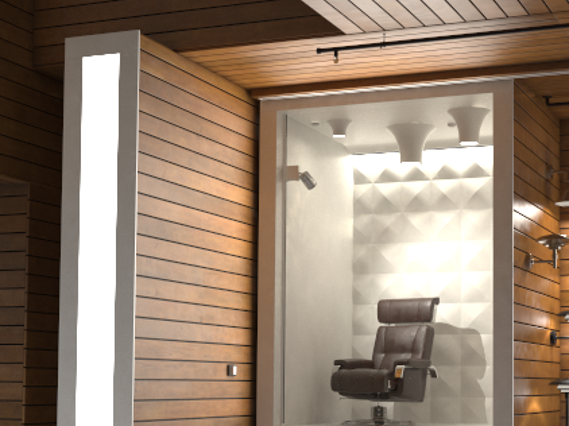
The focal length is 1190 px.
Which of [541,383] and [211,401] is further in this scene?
[541,383]

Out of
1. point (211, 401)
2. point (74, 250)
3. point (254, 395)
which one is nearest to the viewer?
point (74, 250)

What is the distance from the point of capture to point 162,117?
26.7 ft

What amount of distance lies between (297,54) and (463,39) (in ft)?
3.84

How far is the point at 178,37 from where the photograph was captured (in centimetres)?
837

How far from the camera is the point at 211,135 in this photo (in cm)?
877

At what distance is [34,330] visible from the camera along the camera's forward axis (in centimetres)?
870

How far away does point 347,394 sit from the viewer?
32.0ft

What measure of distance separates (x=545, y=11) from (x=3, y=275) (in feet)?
13.9

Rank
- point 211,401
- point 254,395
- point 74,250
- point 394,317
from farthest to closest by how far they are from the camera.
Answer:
point 394,317
point 254,395
point 211,401
point 74,250

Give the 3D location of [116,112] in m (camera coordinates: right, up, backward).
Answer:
(-1.09, 0.65, -7.92)

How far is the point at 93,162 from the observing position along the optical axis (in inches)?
313

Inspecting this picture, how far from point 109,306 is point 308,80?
7.97 ft

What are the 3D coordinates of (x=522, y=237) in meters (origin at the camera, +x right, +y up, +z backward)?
(1.76, -0.18, -8.78)

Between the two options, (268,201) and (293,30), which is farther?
(268,201)

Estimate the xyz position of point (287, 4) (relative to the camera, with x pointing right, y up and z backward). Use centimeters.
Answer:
(3, 137, -806)

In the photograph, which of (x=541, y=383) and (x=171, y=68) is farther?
(x=541, y=383)

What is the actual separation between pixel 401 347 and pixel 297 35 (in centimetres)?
313

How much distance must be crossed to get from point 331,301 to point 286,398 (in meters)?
1.23

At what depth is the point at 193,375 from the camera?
328 inches

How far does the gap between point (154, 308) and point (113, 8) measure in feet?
7.22

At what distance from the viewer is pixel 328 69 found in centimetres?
872

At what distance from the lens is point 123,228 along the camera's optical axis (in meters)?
7.78
